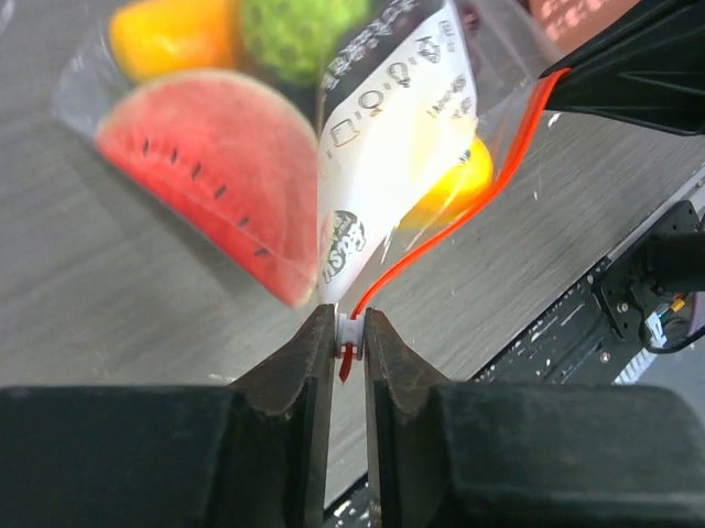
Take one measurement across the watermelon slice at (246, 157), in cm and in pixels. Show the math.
Real size: about 7.6 cm
Endpoints: (193, 224), (290, 104)
Size in pixels = sqrt((290 - 193)^2 + (224 - 104)^2) = 154 px
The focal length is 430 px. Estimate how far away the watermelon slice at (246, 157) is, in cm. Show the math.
Distance from the camera = focal length * real size / size in pixels = 430 * 7.6 / 154 = 21.2 cm
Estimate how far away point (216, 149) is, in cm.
21.2
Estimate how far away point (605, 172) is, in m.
0.464
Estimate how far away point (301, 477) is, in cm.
6.5
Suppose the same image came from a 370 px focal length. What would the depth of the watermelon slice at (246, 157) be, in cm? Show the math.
Distance from the camera = focal length * real size / size in pixels = 370 * 7.6 / 154 = 18.3 cm
